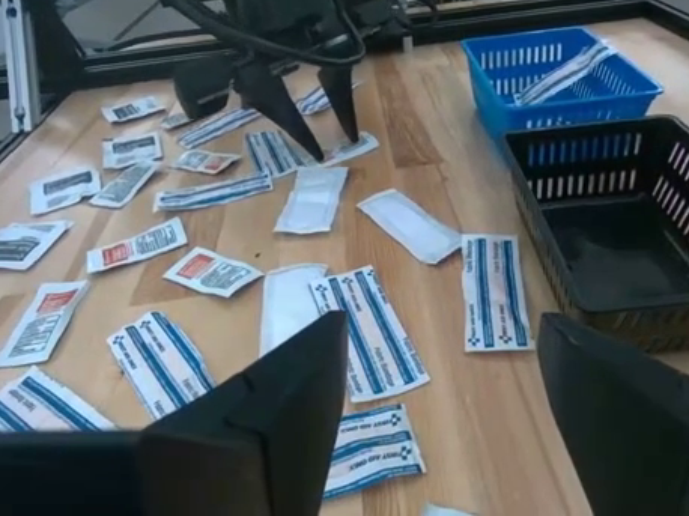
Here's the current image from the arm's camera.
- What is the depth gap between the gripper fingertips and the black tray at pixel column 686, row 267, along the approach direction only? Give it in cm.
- 15.7 cm
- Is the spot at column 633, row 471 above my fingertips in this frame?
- no
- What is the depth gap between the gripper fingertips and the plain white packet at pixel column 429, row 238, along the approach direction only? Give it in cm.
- 19.9 cm
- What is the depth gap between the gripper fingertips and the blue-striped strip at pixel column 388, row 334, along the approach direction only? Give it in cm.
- 12.7 cm
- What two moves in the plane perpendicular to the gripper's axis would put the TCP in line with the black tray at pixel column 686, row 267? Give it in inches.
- right 5.9 in and down 2.0 in
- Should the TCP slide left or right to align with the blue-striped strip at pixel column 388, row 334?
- left
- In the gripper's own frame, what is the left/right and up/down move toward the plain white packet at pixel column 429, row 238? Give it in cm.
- right 0.8 cm and down 4.8 cm
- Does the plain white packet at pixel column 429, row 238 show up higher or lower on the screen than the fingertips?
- higher
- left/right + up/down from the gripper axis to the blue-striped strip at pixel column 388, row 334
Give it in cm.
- left 1.6 cm and down 7.6 cm
